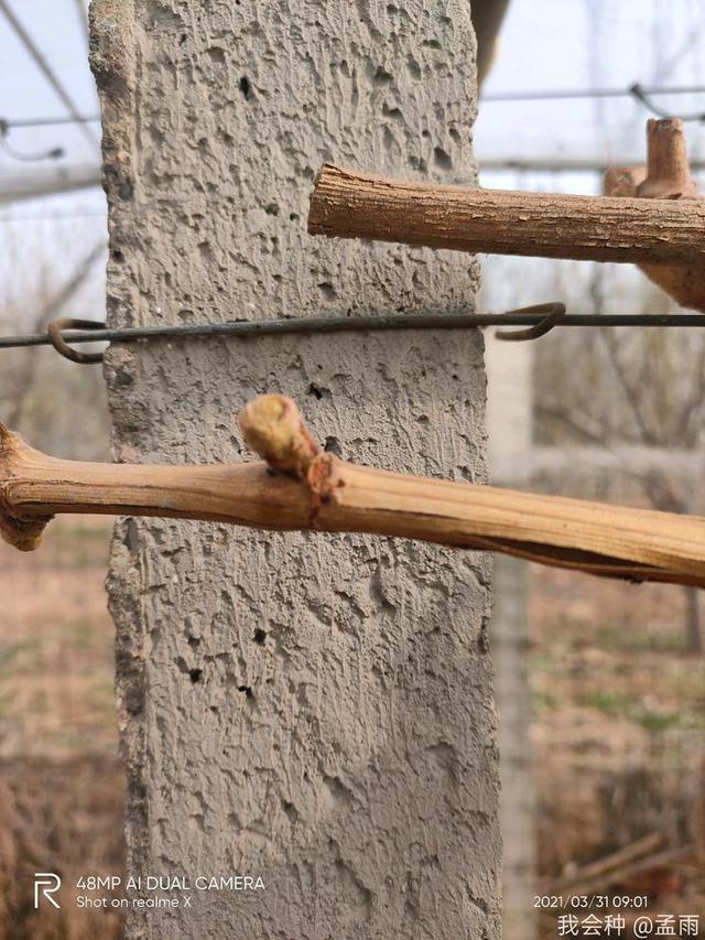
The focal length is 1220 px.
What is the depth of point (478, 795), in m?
0.334
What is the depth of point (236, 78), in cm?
34.2
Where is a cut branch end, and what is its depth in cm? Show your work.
Position in the image: (279, 434)
Endpoints: (253, 400), (307, 472)
Size in pixels = √((307 − 253)² + (472 − 400)²) = 90 px
Actual size ≈ 1.7 cm
Depth = focal length × actual size ÷ size in pixels = 1220 × 1.7 ÷ 90 = 23.0 cm
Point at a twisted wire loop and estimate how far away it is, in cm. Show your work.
Position in the image: (538, 327)
Endpoints: (498, 338), (564, 308)
Size in pixels = √((564 − 498)² + (338 − 308)²) = 72 px
Actual size ≈ 2.0 cm
Depth = focal length × actual size ÷ size in pixels = 1220 × 2.0 ÷ 72 = 33.9 cm
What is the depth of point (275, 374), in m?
0.337
